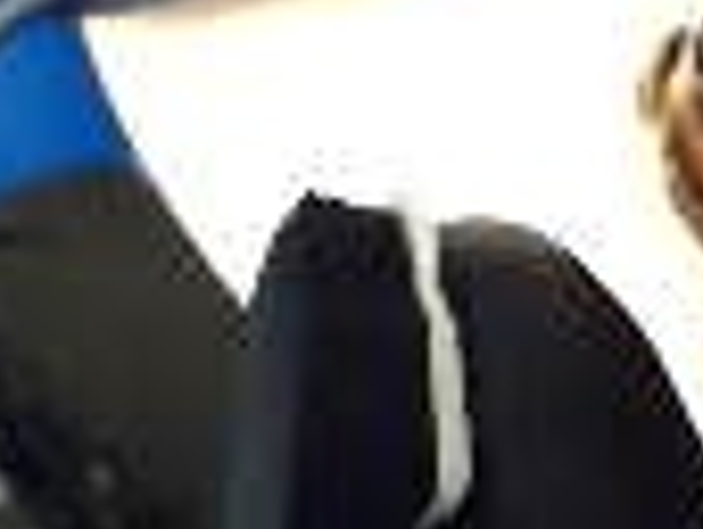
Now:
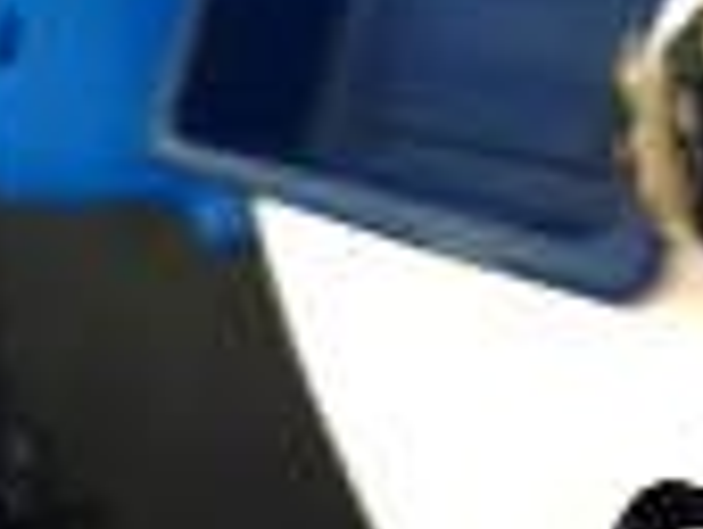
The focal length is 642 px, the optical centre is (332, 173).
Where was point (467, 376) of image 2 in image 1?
[288, 134]
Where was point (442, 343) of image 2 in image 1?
[259, 115]
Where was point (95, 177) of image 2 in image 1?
[24, 160]
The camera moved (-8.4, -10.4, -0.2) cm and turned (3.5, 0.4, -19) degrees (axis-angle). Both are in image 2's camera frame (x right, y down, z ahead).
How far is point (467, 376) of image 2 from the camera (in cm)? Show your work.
Match in image 1: (288, 134)
Lens distortion: too large to triangulate
Estimated depth ≈ 29.8 cm
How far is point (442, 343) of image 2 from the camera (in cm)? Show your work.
Match in image 1: (259, 115)
Lens distortion: small
Without the rotation = (259, 115) rotated by (-3.5, -0.4, 19) degrees = (271, 132)
Shift in y = 132 - 343 = -211 px
Pixels from centre = 132 - 173 = -41 px
Depth = (focal length · move down - pixels from centre · move ahead) / shift = (642 · (-10.4) - (-41) · (-0.2)) / (-211) = (-6676.8 - 8.2) / (-211) = -6685 / (-211) = 31.7 cm
